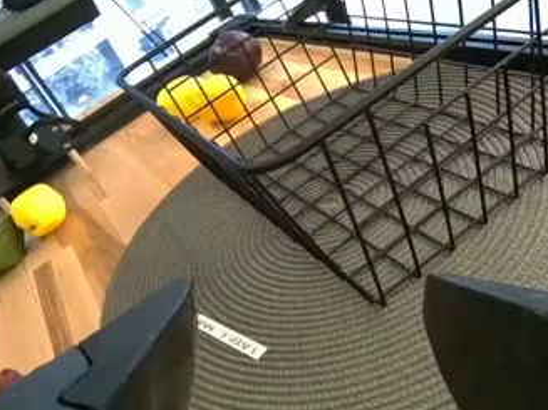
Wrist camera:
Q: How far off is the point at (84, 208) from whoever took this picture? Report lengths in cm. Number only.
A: 58.1
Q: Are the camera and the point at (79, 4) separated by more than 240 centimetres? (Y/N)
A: N
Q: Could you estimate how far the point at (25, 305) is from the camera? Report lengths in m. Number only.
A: 0.476
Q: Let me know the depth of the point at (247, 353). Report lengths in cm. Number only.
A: 32.1
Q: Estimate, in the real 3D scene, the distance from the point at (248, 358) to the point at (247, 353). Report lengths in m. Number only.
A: 0.004
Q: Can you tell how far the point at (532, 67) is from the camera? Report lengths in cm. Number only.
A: 42.0
